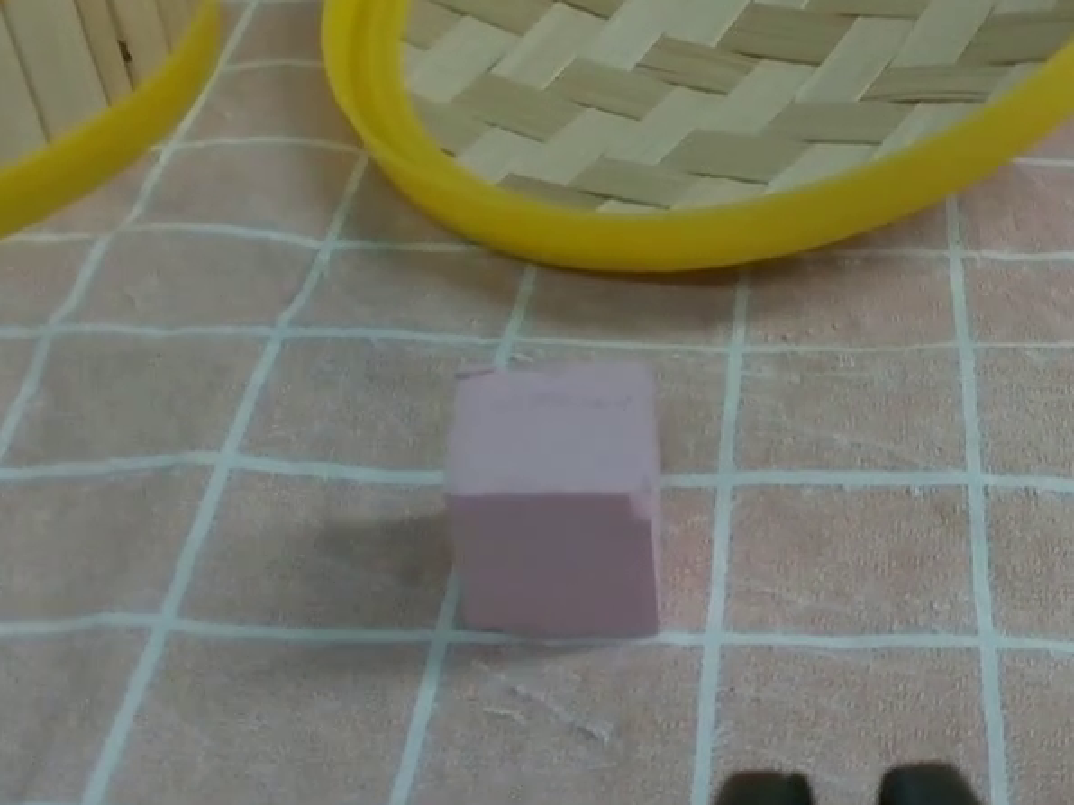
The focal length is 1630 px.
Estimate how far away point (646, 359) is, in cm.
34.3
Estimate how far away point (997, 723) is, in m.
0.270
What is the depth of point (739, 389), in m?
0.335
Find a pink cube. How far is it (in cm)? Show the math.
Pixel: (550, 469)
Endpoints: (552, 366), (552, 636)
Size in pixels = 636 - 366 = 270 px
Physical size: about 4.7 cm
Depth = focal length * physical size / size in pixels = 1630 * 4.7 / 270 = 28.4 cm
